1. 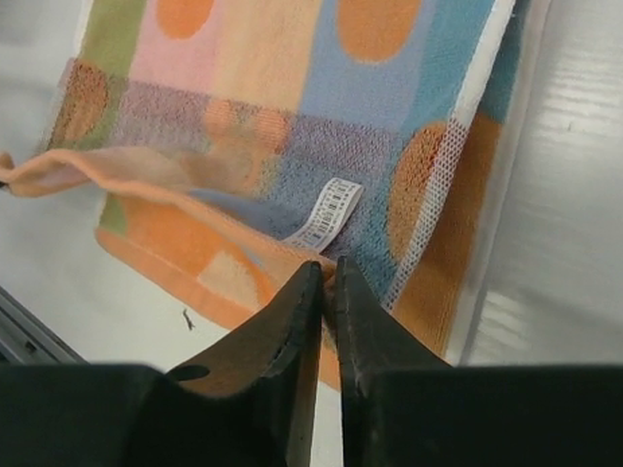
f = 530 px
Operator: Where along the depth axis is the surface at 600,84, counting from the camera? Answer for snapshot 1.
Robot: 0.154 m from the camera.
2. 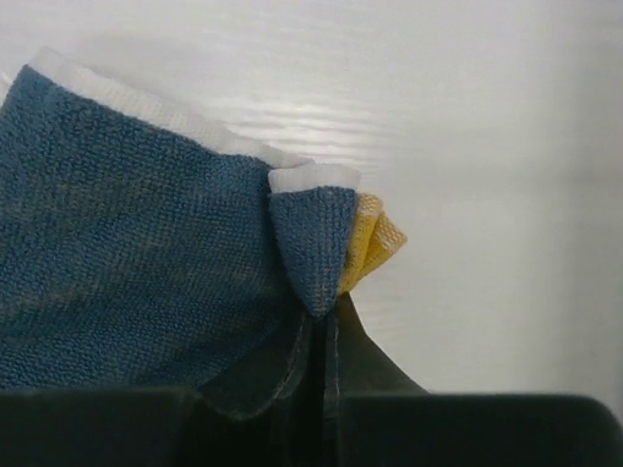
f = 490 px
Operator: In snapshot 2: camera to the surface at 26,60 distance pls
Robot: Maybe 0.137 m.
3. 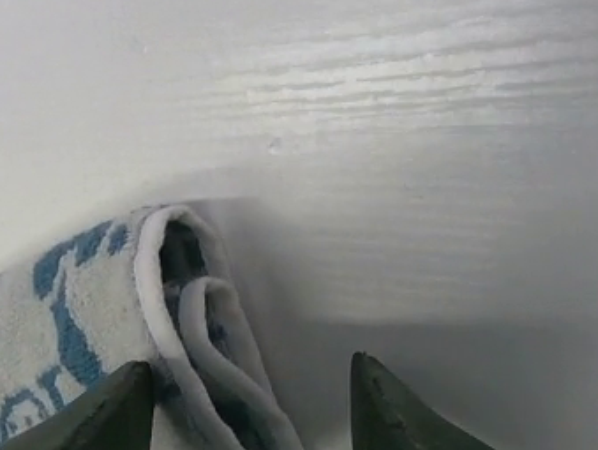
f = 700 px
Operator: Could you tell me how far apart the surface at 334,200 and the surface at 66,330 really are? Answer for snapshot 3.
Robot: Close to 0.073 m.
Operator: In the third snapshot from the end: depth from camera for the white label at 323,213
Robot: Depth: 0.204 m.
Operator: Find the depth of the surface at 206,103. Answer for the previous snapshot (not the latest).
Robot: Depth: 0.152 m.
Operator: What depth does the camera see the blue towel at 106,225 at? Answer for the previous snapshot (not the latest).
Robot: I'd say 0.128 m.
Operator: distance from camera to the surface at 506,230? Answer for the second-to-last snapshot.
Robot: Depth: 0.193 m.
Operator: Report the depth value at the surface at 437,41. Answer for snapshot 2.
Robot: Estimated at 0.173 m.
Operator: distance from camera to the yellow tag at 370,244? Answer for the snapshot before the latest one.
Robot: 0.136 m, roughly.
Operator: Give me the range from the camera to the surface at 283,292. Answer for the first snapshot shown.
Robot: It's roughly 0.116 m from the lens.
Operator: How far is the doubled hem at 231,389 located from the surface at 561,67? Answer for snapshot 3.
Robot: 0.090 m
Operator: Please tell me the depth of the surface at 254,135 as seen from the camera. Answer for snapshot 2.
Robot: Looks like 0.158 m.
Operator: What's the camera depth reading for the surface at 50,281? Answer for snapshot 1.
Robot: The camera is 0.400 m from the surface at 50,281.
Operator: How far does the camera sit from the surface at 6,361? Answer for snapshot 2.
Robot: Maybe 0.126 m.
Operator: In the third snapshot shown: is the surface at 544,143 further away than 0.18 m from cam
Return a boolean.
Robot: false
